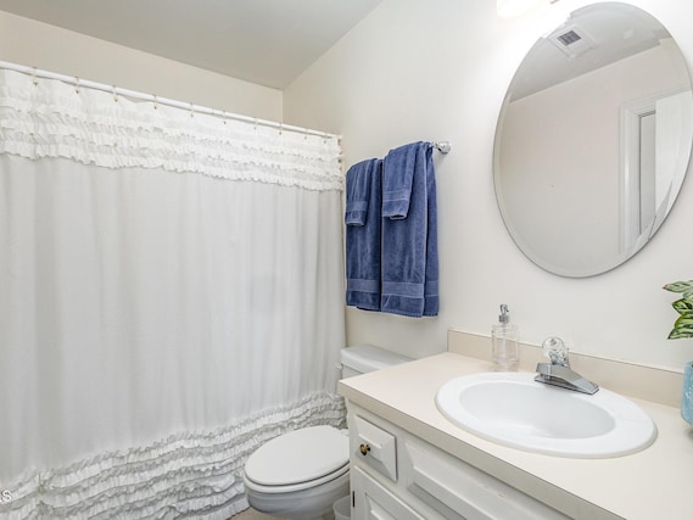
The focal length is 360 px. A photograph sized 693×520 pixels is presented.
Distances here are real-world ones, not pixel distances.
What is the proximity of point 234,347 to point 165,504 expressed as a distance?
69cm

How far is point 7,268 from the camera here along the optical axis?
130 centimetres

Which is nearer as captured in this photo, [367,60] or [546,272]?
[546,272]

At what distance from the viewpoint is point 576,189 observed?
106cm

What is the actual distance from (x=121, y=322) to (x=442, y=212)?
54.4 inches

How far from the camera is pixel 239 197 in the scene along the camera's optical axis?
1.75 metres

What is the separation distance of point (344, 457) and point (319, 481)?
13 cm

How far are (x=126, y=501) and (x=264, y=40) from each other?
2365mm

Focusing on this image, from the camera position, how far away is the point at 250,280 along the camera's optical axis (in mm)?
1774

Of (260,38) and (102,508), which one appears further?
(260,38)

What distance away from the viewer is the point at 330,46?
2140 millimetres

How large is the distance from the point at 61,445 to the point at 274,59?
226 cm

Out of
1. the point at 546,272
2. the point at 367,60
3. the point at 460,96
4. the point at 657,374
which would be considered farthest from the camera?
the point at 367,60

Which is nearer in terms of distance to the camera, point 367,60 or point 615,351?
point 615,351

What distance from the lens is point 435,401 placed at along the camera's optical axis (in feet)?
3.03

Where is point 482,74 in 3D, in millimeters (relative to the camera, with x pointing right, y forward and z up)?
(501, 1294, 677)

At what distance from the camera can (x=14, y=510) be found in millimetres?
1284

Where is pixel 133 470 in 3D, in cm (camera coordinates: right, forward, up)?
(-87, 151, -86)

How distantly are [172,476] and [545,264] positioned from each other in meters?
1.73

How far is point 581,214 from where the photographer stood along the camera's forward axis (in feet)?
3.45

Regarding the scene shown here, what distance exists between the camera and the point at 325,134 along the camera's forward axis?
2.02 m

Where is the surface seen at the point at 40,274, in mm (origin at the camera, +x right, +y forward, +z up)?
(-1118, 1365, -54)

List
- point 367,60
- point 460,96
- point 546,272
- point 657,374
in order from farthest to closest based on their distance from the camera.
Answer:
point 367,60 → point 460,96 → point 546,272 → point 657,374
